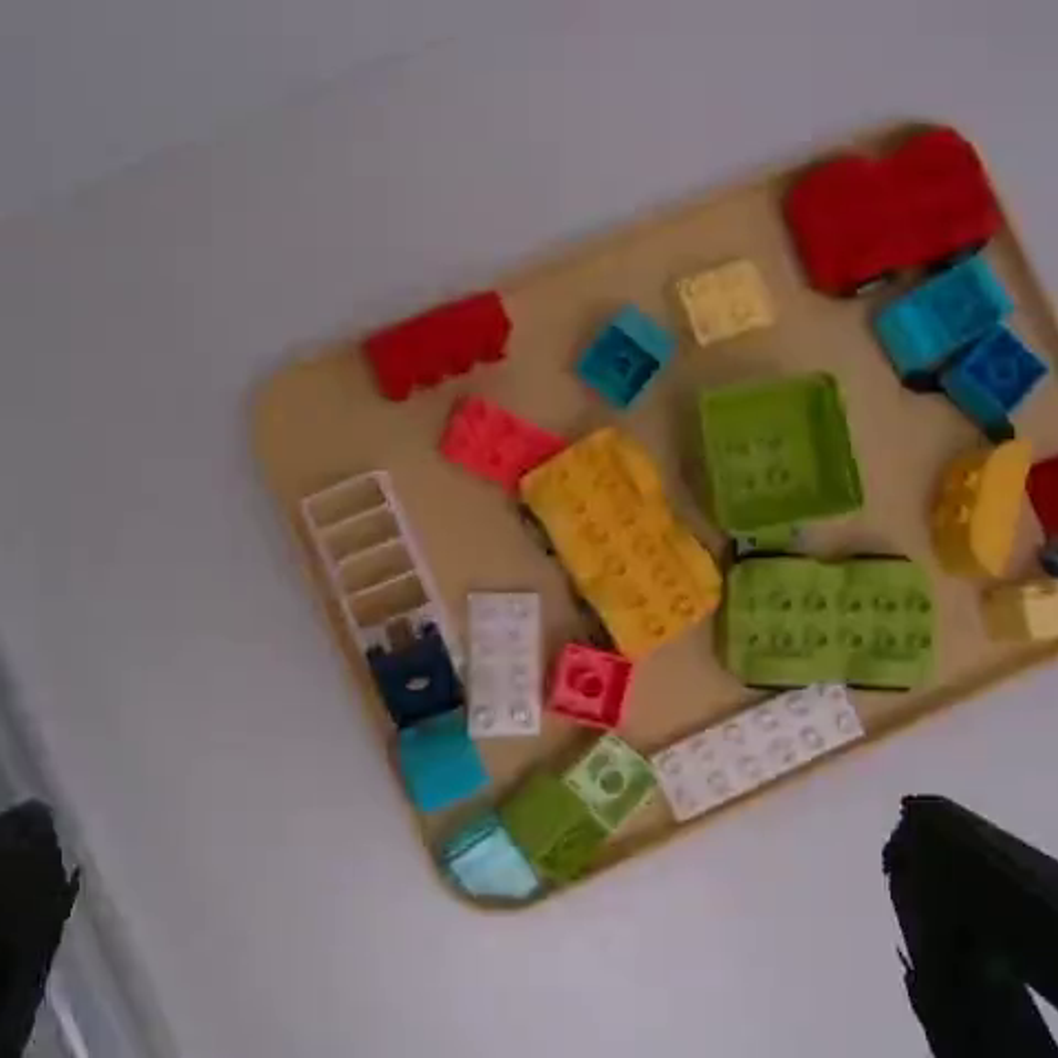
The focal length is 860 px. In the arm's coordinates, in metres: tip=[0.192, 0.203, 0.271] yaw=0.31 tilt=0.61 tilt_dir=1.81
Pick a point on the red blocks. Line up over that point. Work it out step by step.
Red blocks: at (501, 441)
Where the gripper would land: (450, 715)
Gap right in the picture ≈ 0.024 m
Gap up in the picture ≈ 0.121 m
Picture right, in the arm's axes = (cos(yaw), sin(yaw)) = (cos(0.31), sin(0.31)) = (0.952, 0.305)
Picture up, in the arm's axes = (-sin(yaw), cos(yaw)) = (-0.305, 0.952)
Move = gap right × picture right + gap up × picture up = 0.024 × (0.952, 0.305) + 0.121 × (-0.305, 0.952) = (-0.014, 0.123) m
New position = tip + move = (0.192, 0.203) + (-0.014, 0.123) = (0.178, 0.326) m
Length of the move = √((-0.014)² + 0.123²) = 0.124 m
Lined up before moving (within 0.02 m)? 0.124 ≥ 0.02, so no
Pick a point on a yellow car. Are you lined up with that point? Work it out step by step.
Yellow car: at (624, 541)
Where the gripper would land: (450, 715)
Gap right in the picture ≈ 0.078 m
Gap up in the picture ≈ 0.075 m
Picture right, in the arm's axes = (cos(yaw), sin(yaw)) = (cos(0.31), sin(0.31)) = (0.952, 0.305)
Picture up, in the arm's axes = (-sin(yaw), cos(yaw)) = (-0.305, 0.952)
Move = gap right × picture right + gap up × picture up = 0.078 × (0.952, 0.305) + 0.075 × (-0.305, 0.952) = (0.051, 0.095) m
New position = tip + move = (0.192, 0.203) + (0.051, 0.095) = (0.243, 0.298) m
Length of the move = √(0.051² + 0.095²) = 0.108 m
Lined up (within 0.02 m)? 0.108 ≥ 0.02, so no
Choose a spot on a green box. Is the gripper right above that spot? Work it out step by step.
Green box: at (779, 452)
Where the gripper would land: (450, 715)
Gap right in the picture ≈ 0.149 m
Gap up in the picture ≈ 0.115 m
Picture right, in the arm's axes = (cos(yaw), sin(yaw)) = (cos(0.31), sin(0.31)) = (0.952, 0.305)
Picture up, in the arm's axes = (-sin(yaw), cos(yaw)) = (-0.305, 0.952)
Move = gap right × picture right + gap up × picture up = 0.149 × (0.952, 0.305) + 0.115 × (-0.305, 0.952) = (0.107, 0.155) m
New position = tip + move = (0.192, 0.203) + (0.107, 0.155) = (0.299, 0.358) m
Length of the move = √(0.107² + 0.155²) = 0.188 m
Lined up (within 0.02 m)? 0.188 ≥ 0.02, so no
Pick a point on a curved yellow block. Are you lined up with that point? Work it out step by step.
Curved yellow block: at (981, 508)
Where the gripper would land: (450, 715)
Gap right in the picture ≈ 0.238 m
Gap up in the picture ≈ 0.089 m
Picture right, in the arm's axes = (cos(yaw), sin(yaw)) = (cos(0.31), sin(0.31)) = (0.952, 0.305)
Picture up, in the arm's axes = (-sin(yaw), cos(yaw)) = (-0.305, 0.952)
Move = gap right × picture right + gap up × picture up = 0.238 × (0.952, 0.305) + 0.089 × (-0.305, 0.952) = (0.199, 0.157) m
New position = tip + move = (0.192, 0.203) + (0.199, 0.157) = (0.391, 0.360) m
Length of the move = √(0.199² + 0.157²) = 0.253 m
Lined up (within 0.02 m)? 0.253 ≥ 0.02, so no
